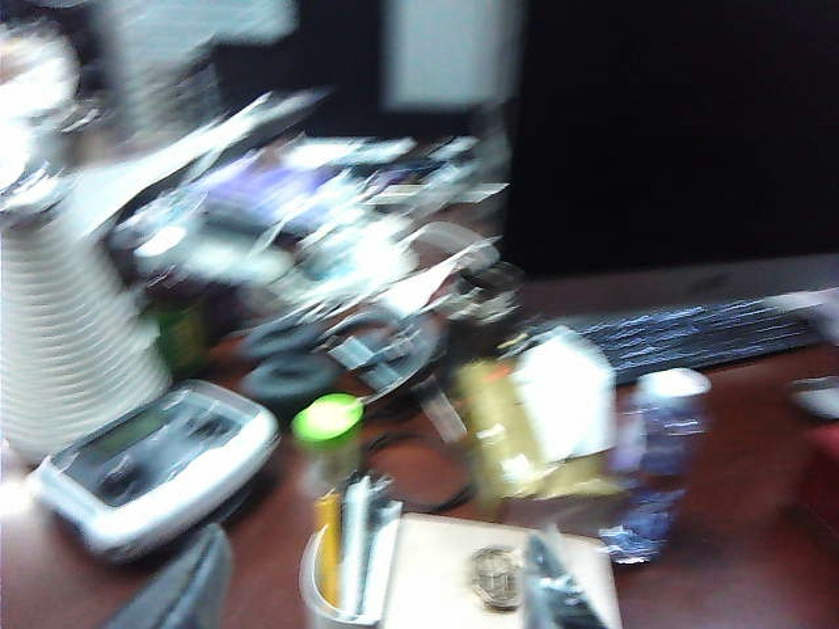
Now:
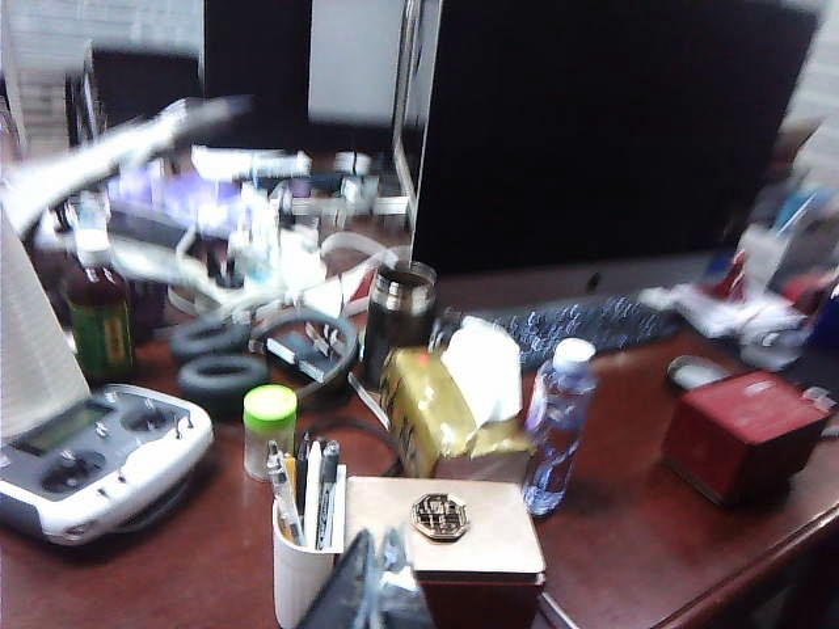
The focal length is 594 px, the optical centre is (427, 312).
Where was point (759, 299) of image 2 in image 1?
out of view
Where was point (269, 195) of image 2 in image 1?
[362, 184]
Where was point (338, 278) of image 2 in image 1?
[424, 273]
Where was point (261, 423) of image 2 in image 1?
[314, 443]
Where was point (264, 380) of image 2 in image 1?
[329, 388]
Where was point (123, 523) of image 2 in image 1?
[168, 542]
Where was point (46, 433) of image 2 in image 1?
[107, 440]
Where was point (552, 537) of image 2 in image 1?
[647, 595]
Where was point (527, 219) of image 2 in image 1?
[632, 212]
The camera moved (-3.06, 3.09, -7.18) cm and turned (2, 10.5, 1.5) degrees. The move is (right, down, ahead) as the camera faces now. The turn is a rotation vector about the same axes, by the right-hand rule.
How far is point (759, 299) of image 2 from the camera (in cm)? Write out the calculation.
In image 1: out of view, so can't triangulate
Estimated depth: about 122.4 cm
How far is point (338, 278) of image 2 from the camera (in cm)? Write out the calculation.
In image 1: (424, 273)
Lens distortion: small
With the camera's turn undone = (424, 273) rotated by (-2, -10.5, -1.5) degrees = (313, 295)
Disparity in x = 313 - 338 = -25 px
Pixels from centre = 313 - 427 = -114 px
Depth = (focal length * move right - pixels from centre * move ahead) / disparity = (594 * (-3.06) - (-114) * (-7.18)) / (-25) = (-1817.64 - 818.52) / (-25) = -2636.16 / (-25) = 105.4 cm
